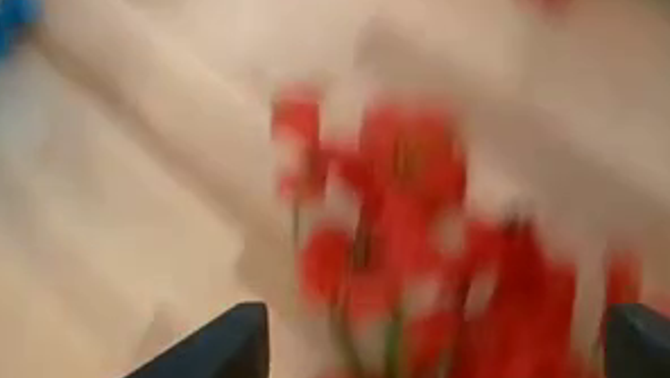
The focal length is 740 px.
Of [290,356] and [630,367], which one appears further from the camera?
[290,356]

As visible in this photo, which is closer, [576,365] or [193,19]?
[576,365]

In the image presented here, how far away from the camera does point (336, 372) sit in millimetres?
236

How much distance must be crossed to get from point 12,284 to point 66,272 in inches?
1.28

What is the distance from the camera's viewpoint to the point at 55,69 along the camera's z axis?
0.975 feet

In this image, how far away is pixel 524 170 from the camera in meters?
0.206

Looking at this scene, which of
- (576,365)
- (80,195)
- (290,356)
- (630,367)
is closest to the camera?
(630,367)

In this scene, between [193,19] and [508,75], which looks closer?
[508,75]

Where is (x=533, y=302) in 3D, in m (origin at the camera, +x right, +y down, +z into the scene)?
(0.053, 0.030, 0.190)

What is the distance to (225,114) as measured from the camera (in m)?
0.257

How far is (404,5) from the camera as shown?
22.3cm

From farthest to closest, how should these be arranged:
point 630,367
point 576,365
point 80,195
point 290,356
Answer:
point 80,195
point 290,356
point 576,365
point 630,367

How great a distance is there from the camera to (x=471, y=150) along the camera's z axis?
0.700ft

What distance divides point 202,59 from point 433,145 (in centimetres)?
9.4

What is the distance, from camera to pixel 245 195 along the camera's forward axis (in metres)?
0.253

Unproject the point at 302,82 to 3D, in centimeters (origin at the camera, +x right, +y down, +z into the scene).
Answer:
(-1.0, -3.4, 24.2)

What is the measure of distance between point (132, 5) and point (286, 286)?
11.9 cm

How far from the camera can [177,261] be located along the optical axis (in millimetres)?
268

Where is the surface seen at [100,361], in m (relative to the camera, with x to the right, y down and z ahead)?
(-0.090, 0.067, 0.288)

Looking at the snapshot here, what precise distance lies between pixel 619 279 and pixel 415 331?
0.187 feet

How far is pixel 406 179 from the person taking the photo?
0.213 metres

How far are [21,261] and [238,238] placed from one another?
0.111m

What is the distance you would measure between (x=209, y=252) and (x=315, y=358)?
55 mm
